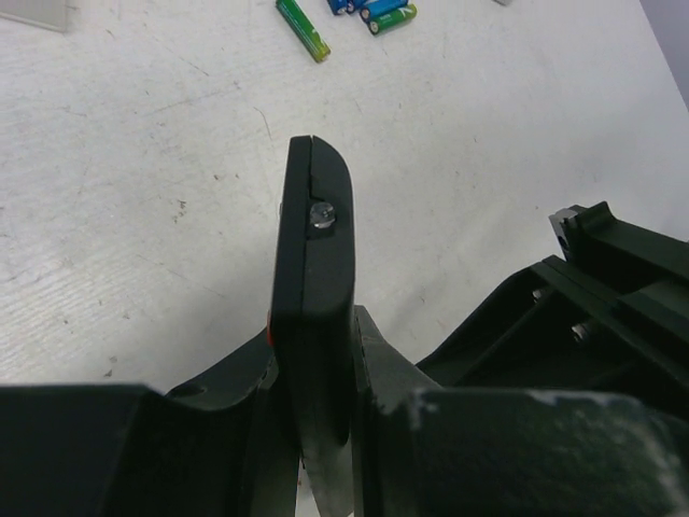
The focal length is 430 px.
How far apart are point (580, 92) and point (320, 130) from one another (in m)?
0.309

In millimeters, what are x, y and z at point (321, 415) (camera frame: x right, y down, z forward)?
(-4, 31, 86)

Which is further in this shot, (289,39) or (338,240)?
(289,39)

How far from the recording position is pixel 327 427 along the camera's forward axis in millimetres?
91

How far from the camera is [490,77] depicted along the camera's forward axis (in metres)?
0.349

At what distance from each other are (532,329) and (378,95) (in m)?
0.202

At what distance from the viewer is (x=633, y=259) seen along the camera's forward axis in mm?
120

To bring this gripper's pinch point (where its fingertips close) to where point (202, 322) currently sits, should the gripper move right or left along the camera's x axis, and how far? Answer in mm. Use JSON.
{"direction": "left", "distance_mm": 63}

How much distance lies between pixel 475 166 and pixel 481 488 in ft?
1.044

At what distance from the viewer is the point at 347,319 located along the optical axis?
0.071 meters

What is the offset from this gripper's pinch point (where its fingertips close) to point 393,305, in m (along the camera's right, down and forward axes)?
(0.037, 0.009, 0.114)

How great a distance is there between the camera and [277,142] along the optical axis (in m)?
0.242

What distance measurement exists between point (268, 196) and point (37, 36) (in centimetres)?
12.6

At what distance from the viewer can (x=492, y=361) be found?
14.2 centimetres

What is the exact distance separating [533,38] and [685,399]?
1.313 ft

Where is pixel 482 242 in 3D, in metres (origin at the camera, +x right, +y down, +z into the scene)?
(0.104, -0.015, 0.312)

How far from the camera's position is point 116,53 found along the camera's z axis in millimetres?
206

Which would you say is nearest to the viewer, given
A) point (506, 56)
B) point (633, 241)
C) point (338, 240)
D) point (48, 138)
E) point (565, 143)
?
point (338, 240)

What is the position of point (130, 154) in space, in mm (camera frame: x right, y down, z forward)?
(-102, -52, 202)

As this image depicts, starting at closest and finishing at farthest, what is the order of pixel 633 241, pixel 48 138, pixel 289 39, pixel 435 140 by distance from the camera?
1. pixel 633 241
2. pixel 48 138
3. pixel 289 39
4. pixel 435 140

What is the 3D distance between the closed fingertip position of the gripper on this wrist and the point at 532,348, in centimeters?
7.0

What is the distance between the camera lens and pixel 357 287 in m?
0.253

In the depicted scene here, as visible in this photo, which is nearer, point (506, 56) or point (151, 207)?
point (151, 207)

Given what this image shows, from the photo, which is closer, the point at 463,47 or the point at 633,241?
the point at 633,241

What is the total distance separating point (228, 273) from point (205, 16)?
14.4cm

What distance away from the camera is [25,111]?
184mm

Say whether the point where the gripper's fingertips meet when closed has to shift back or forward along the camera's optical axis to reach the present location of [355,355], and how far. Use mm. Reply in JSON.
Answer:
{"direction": "back", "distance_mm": 53}
